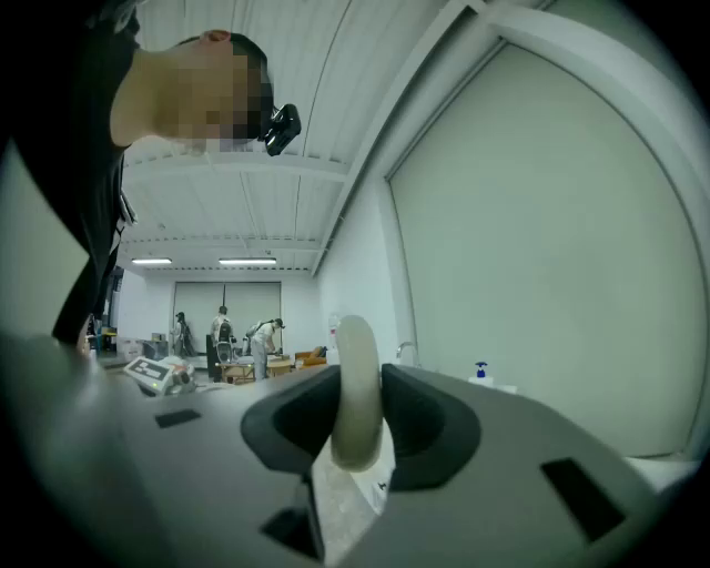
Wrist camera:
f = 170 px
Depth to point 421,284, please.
It's about 46.7 inches away.
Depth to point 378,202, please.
It's about 59.5 inches away.
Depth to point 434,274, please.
It's about 42.1 inches away.
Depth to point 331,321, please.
It's about 84.7 inches away.
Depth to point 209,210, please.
It's about 84.6 inches away.
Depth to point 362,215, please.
It's about 73.6 inches away.
